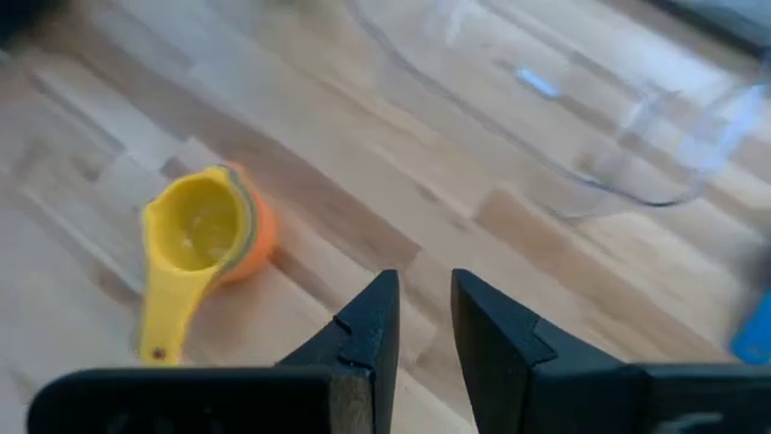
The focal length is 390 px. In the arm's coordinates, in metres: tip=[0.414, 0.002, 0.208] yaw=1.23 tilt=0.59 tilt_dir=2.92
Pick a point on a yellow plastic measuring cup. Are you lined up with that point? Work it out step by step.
Yellow plastic measuring cup: at (210, 223)
Where the gripper would land: (426, 299)
Gap right in the picture ≈ -0.168 m
Gap up in the picture ≈ 0.057 m
Picture right, in the arm's axes = (cos(yaw), sin(yaw)) = (cos(1.23), sin(1.23)) = (0.334, 0.942)
Picture up, in the arm's axes = (-sin(yaw), cos(yaw)) = (-0.942, 0.334)
Move = gap right × picture right + gap up × picture up = -0.168 × (0.334, 0.942) + 0.057 × (-0.942, 0.334) = (-0.110, -0.139) m
Target = tip + move = (0.414, 0.002) + (-0.110, -0.139) = (0.304, -0.137) m
Distance to move = √((-0.110)² + (-0.139)²) = 0.177 m
Lined up (within 0.02 m)? 0.177 ≥ 0.02, so no
